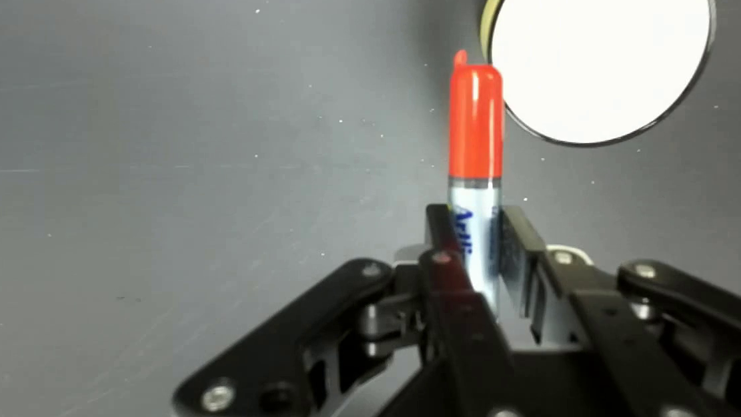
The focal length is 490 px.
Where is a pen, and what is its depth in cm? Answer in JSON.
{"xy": [476, 115], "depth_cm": 16.2}
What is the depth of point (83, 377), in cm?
43.6
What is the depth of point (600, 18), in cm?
21.1
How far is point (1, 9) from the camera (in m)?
0.316
